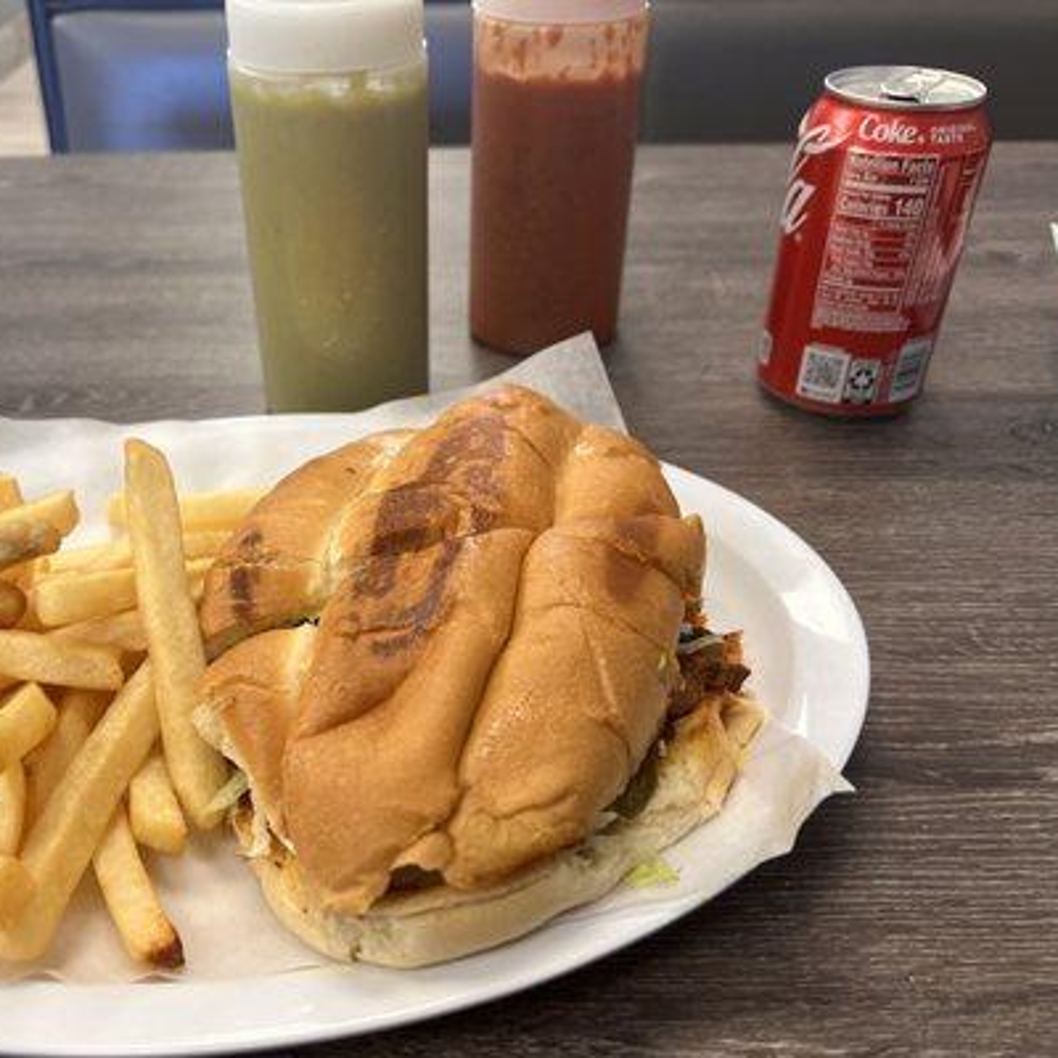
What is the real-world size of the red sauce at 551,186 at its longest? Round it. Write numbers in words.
Twelve centimetres
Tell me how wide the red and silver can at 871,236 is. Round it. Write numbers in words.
Six centimetres
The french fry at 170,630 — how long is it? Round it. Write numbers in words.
Ten centimetres
